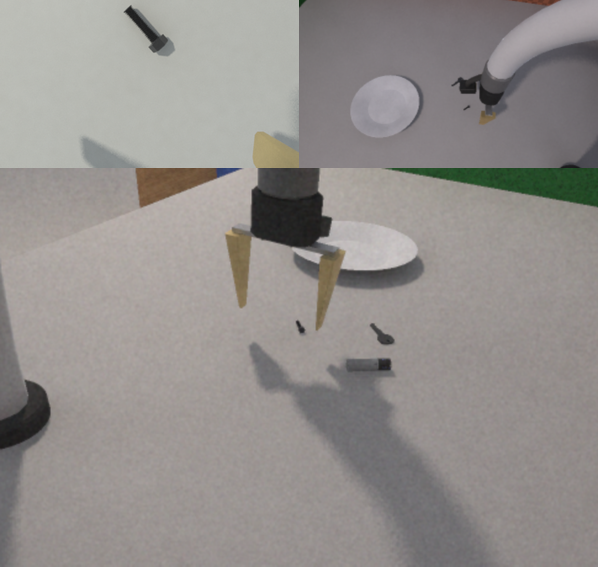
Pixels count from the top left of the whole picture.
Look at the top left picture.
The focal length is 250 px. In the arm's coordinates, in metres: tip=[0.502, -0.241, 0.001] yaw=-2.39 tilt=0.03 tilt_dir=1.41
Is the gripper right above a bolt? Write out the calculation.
Bolt: pixel (148, 31)
Going straight down, the gripper lands at: (132, 112)
Error right in the picture ~ 0.010 m
Error up in the picture ~ 0.041 m
Picture right, in the arm's axes = (cos(yaw), sin(yaw)) = (cos(-2.39), sin(-2.39)) = (-0.731, -0.683)
Picture up, in the arm's axes = (-sin(yaw), cos(yaw)) = (0.683, -0.731)
Move = error right * picture right + error up * picture up = 0.010 * (-0.731, -0.683) + 0.041 * (0.683, -0.731) = (0.021, -0.037) m
Goal = tip + move = (0.502, -0.241) + (0.021, -0.037) = (0.523, -0.278) m
Distance to move = sqrt(0.021**2 + (-0.037)**2) = 0.043 m
Lined up (within 0.02 m)? 0.043 >= 0.02, so no
